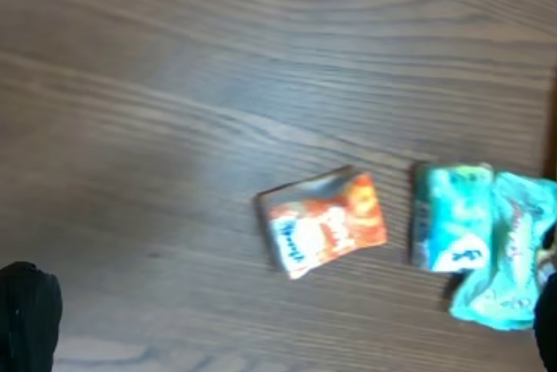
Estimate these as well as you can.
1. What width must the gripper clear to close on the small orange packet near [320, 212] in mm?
Approx. 75mm.
